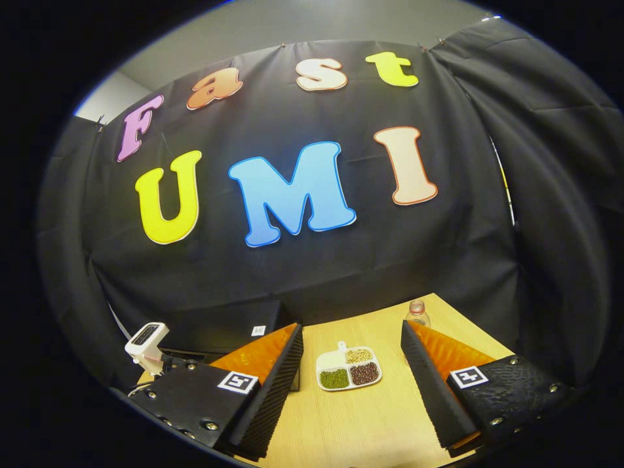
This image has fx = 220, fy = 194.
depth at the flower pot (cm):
Not found
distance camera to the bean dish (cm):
40.8
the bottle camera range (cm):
35.0
